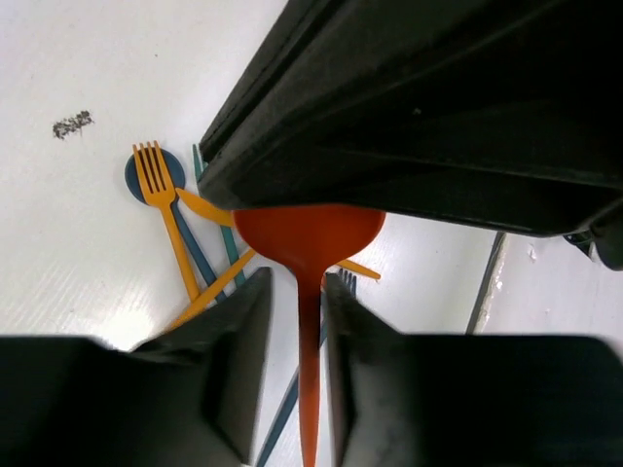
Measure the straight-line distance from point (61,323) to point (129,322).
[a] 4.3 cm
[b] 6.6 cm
a
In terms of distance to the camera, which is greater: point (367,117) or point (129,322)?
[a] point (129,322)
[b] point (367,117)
a
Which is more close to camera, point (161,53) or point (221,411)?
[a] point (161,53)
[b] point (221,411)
b
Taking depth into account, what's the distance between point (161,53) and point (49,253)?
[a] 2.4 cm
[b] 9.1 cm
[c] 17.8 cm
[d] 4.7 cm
c
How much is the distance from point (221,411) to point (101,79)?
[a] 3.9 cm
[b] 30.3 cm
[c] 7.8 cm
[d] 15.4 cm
b
